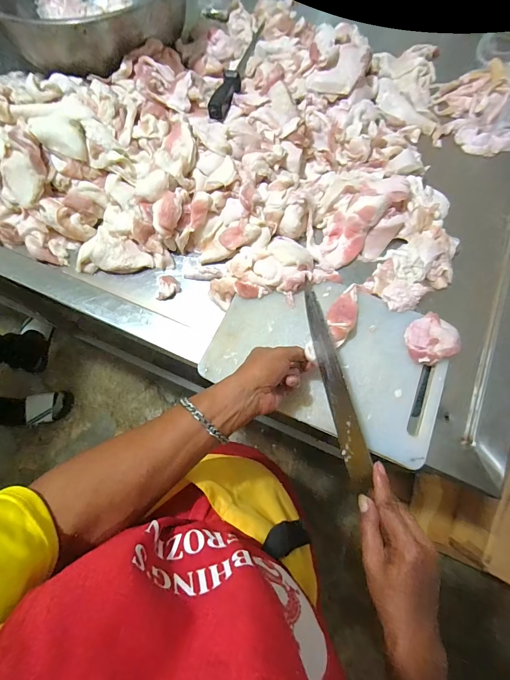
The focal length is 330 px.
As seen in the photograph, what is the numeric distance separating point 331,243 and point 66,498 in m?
0.512

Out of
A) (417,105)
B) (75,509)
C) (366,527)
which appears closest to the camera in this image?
(75,509)

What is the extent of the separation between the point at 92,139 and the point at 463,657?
192.2cm

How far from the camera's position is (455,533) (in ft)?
3.158

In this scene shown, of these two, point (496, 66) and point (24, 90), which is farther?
point (496, 66)

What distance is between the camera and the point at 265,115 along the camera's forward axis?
1.835 feet

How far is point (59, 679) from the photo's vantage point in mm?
143

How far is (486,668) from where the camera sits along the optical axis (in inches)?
44.38

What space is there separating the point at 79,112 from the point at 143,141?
0.101 meters

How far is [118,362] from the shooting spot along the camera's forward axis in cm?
135.3

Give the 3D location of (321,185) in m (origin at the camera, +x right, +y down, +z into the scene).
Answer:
(0.116, -0.271, 0.576)

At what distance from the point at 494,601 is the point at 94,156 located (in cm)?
172.4

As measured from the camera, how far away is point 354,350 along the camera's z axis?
501mm

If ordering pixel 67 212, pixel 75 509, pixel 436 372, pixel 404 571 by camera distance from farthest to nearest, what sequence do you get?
pixel 67 212
pixel 436 372
pixel 404 571
pixel 75 509

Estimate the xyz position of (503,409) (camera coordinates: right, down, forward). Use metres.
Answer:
(0.352, 0.098, 0.467)

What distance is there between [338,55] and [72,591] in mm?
821

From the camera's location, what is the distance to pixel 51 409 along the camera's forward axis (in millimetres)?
1242

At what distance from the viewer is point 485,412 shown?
46.7 cm

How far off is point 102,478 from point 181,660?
0.560ft

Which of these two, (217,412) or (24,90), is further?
(24,90)

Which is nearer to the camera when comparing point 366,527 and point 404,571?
point 404,571

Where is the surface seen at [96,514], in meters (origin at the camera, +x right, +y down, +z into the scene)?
(-0.140, 0.154, 0.290)

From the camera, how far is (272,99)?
1.990 feet
